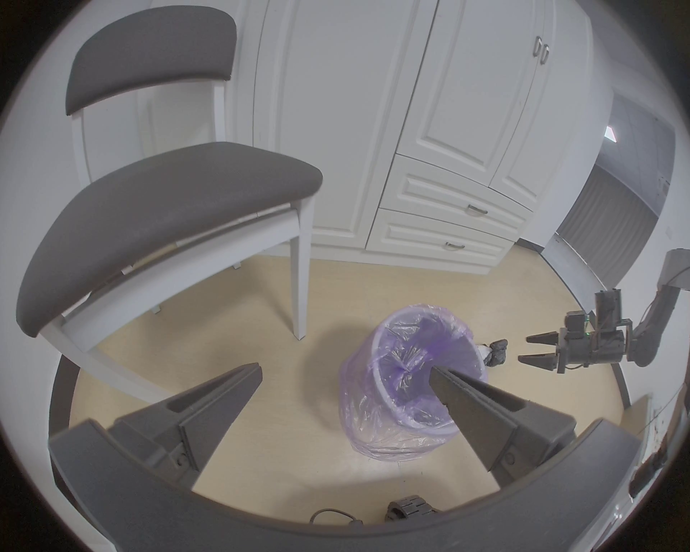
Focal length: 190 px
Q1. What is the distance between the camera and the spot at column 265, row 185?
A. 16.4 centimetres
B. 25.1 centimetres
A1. A

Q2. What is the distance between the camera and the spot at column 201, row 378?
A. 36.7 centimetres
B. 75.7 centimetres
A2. A

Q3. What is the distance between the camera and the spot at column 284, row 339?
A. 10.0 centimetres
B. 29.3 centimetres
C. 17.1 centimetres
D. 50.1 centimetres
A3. D

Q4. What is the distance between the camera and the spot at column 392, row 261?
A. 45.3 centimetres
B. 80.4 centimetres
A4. B

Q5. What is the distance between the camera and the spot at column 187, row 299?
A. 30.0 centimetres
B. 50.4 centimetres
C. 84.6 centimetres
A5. B

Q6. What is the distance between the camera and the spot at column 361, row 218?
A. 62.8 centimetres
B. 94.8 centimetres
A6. A

